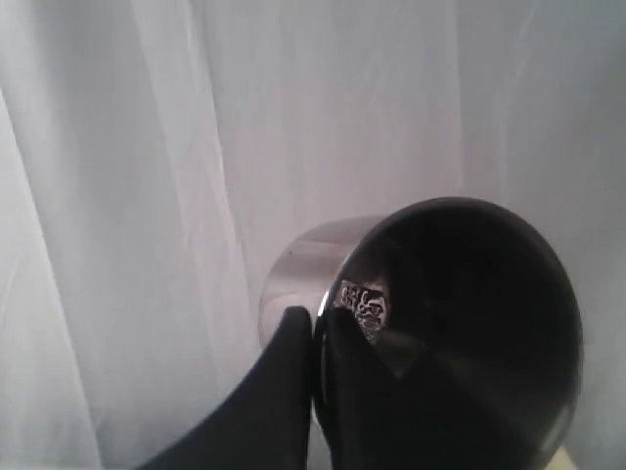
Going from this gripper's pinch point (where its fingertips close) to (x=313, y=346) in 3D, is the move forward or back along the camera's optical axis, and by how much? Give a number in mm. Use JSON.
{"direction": "back", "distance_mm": 18}

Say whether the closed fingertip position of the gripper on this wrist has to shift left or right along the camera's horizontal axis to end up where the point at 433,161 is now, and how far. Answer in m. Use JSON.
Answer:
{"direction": "right", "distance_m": 0.132}

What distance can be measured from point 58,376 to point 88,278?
17.2 centimetres

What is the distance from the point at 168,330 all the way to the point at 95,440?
23.3 centimetres

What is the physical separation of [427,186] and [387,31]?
0.556 ft

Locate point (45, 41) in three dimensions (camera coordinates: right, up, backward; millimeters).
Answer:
(-303, 196, -554)

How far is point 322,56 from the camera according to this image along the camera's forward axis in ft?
1.684

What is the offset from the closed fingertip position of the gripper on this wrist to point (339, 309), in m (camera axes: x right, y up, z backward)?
(0.005, 0.009, 0.007)

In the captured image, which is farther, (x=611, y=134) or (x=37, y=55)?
(x=37, y=55)

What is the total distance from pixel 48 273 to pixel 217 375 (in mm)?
265

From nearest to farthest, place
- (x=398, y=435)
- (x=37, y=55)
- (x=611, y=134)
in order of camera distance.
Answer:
(x=398, y=435) < (x=611, y=134) < (x=37, y=55)

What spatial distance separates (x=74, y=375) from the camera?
69.4 cm

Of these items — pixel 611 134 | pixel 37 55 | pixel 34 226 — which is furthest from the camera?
pixel 34 226

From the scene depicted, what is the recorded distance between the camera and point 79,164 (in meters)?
0.597

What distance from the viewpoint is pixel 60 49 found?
55.5 cm

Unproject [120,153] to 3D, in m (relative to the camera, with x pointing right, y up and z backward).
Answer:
(-0.230, 0.072, -0.584)

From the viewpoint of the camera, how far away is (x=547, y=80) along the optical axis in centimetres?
48.9

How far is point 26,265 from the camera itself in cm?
65.2

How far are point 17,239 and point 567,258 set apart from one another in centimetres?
68.1

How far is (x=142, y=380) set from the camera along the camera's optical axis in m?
0.677

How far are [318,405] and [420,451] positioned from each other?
0.168 feet

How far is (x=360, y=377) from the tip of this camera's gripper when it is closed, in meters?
0.037

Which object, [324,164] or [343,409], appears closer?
[343,409]

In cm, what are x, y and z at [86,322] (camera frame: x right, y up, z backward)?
(-30.8, -14.9, -66.5)

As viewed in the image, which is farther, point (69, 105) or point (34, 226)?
point (34, 226)

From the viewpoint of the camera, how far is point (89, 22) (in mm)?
540

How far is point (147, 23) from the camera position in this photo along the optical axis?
531 millimetres
